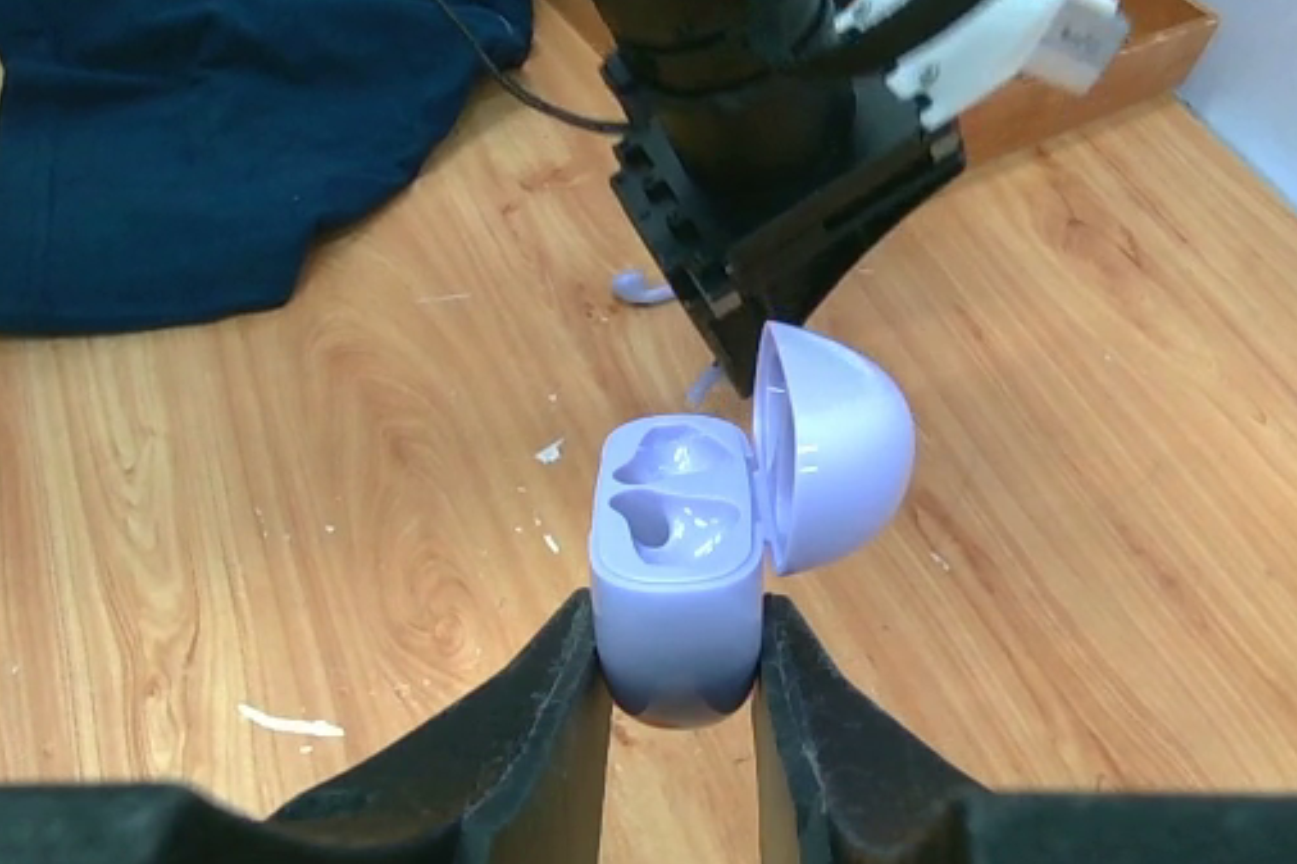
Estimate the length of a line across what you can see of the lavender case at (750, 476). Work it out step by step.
True size ~ 4.6 cm
Edge pixels: (603, 660), (850, 352)
Size in pixels = sqrt((850 - 603)**2 + (660 - 352)**2) = 395 px
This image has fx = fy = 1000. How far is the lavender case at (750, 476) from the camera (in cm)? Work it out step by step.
Depth = focal length * true size / size in pixels = 1000 * 4.6 / 395 = 11.6 cm
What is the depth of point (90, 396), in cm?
37.1
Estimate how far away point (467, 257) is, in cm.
44.7
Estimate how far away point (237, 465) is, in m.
0.365
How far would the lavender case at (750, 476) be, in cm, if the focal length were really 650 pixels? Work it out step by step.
Depth = focal length * true size / size in pixels = 650 * 4.6 / 395 = 7.6 cm
